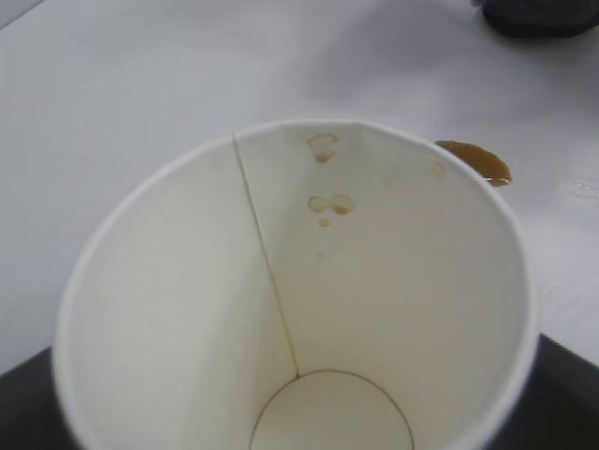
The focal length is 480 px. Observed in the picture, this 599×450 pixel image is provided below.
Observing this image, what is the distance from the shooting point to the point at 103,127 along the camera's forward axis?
0.826 ft

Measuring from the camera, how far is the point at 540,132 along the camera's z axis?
0.790 ft

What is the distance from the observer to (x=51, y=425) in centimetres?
7.1

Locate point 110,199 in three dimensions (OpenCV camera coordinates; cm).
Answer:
(-9.2, -0.6, 22.9)

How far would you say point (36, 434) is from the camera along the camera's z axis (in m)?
0.068

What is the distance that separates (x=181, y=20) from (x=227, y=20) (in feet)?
0.095

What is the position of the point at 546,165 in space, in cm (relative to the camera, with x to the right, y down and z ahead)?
(11.4, -2.2, 23.1)

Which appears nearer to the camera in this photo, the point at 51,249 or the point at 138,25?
the point at 51,249

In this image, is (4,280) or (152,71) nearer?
(4,280)

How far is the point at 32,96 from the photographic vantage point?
0.871ft

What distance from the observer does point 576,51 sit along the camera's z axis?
10.56 inches

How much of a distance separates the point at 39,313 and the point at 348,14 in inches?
9.08

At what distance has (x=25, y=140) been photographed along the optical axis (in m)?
0.250

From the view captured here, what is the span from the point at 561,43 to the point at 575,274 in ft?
0.460

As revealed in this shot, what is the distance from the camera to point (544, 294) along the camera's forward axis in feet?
0.651

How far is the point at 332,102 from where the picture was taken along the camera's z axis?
0.836 feet

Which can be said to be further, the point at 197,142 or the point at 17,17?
the point at 17,17

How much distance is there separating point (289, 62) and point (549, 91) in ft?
0.458

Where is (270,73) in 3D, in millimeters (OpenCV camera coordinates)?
(-19, -77, 269)

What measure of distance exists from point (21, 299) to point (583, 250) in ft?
0.790

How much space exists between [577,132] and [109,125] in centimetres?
23.7
